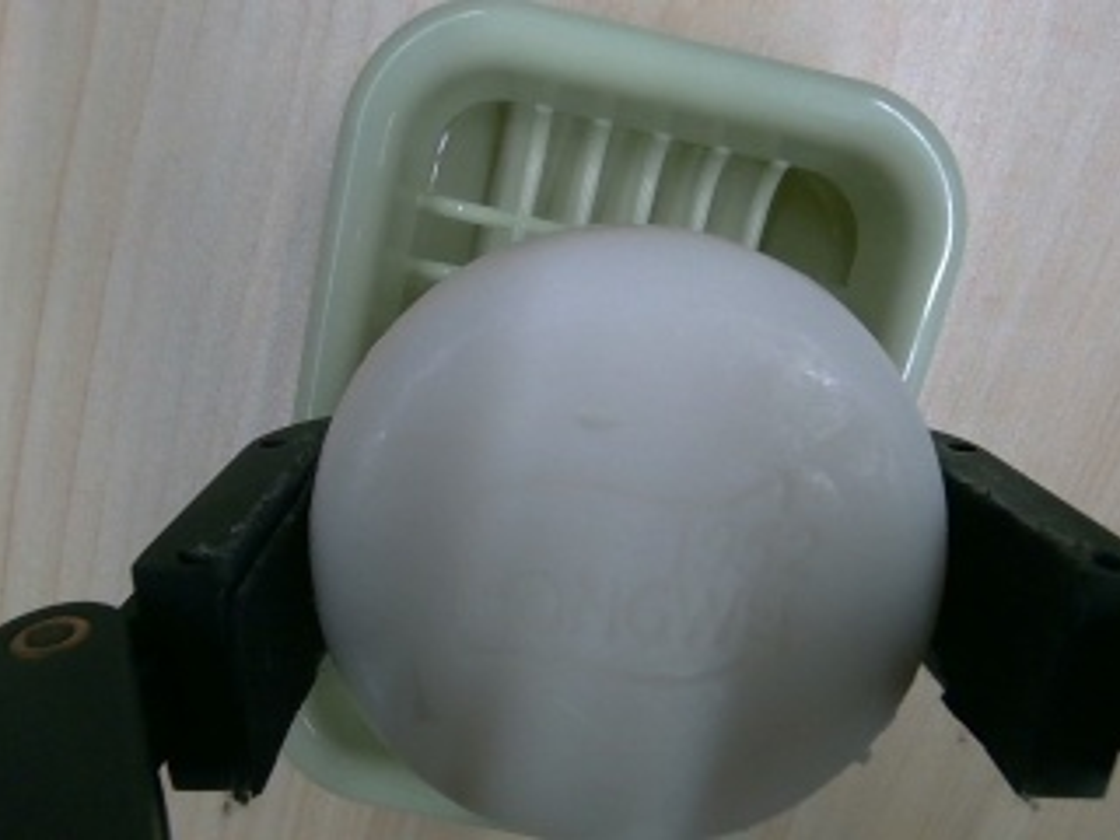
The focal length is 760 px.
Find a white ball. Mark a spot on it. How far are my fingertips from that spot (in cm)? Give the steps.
Where the fingertips would meet: at (604, 470), depth ≈ 11.4 cm
White ball: at (628, 509), depth ≈ 6.9 cm
Ahead = object depth − fingertip depth = 6.9 − 11.4 = -4.5 cm
Right of the fingertips ≈ -0.1 cm
Down from the fingertips ≈ 0.1 cm
Total distance = √(ahead² + right² + down²) = √((-4.5)² + (-0.1)² + 0.1²) = 4.5 cm
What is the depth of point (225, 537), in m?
0.069
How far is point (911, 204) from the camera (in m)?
0.101
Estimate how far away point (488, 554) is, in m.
0.071
